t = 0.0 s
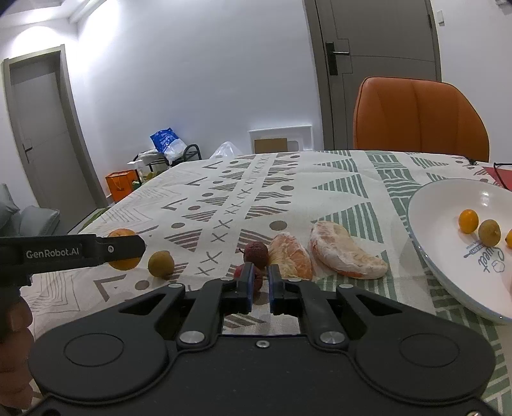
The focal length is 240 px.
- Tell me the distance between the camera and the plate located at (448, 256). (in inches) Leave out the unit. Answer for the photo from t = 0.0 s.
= 6.7
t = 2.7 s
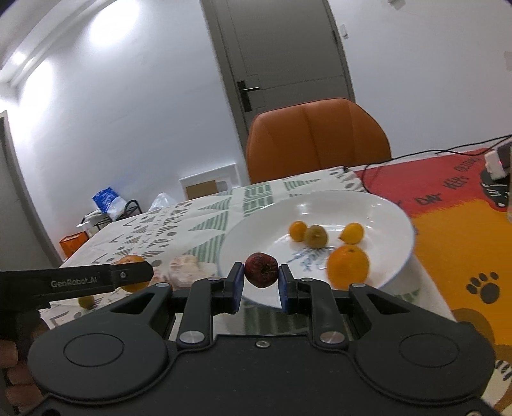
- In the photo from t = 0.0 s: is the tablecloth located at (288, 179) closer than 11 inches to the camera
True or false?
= False
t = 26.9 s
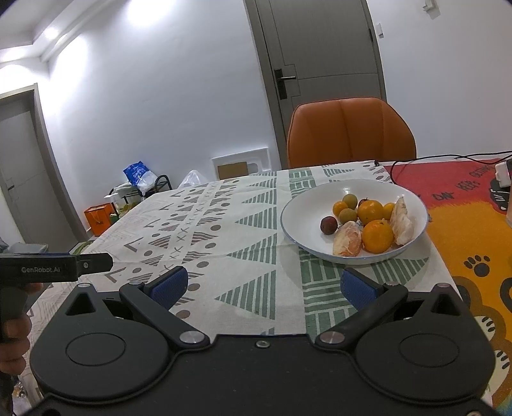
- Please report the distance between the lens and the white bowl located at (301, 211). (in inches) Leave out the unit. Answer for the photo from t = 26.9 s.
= 14.3
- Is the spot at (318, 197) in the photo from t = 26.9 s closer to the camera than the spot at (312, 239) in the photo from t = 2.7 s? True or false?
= False
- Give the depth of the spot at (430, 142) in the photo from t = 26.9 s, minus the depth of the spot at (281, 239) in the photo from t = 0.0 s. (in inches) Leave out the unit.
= 31.1
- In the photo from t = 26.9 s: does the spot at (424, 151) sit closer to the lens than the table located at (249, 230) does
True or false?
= False
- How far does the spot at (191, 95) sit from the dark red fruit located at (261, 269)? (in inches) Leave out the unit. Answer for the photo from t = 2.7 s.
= 69.1
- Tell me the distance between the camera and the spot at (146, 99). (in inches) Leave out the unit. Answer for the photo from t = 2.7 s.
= 61.1
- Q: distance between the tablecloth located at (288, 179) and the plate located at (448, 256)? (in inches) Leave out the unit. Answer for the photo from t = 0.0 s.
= 9.9
